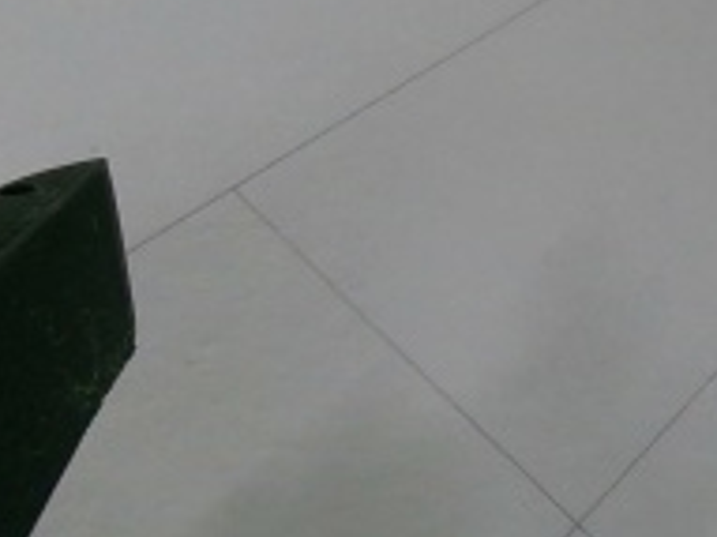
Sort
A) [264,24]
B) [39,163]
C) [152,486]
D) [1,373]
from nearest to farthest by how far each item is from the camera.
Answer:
[1,373] < [152,486] < [39,163] < [264,24]

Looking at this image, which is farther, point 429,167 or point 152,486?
point 429,167

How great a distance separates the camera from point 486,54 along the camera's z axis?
0.189 meters

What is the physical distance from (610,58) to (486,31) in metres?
0.030

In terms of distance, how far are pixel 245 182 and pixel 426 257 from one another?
3.9 centimetres

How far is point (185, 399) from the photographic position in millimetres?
139

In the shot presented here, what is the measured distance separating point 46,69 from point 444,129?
0.086 meters

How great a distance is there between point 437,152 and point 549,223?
0.028 meters

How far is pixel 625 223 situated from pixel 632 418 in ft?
0.142

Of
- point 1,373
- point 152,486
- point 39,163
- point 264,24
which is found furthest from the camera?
point 264,24

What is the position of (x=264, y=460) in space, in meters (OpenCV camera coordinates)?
(-0.015, 0.031, 0.133)

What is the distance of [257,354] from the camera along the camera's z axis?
14.4 centimetres

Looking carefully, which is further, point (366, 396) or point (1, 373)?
point (366, 396)

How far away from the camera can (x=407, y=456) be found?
0.134m

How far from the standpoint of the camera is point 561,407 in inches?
5.50

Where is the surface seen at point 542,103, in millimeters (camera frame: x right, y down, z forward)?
(42, -37, 181)

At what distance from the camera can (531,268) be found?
0.510 feet

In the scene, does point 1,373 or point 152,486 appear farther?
point 152,486

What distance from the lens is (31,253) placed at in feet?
0.264

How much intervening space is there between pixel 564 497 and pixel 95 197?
86mm

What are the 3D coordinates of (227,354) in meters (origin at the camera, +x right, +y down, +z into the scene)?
(-0.022, 0.015, 0.144)

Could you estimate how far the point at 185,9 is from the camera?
0.635ft

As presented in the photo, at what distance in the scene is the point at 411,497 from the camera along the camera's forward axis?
5.13 inches
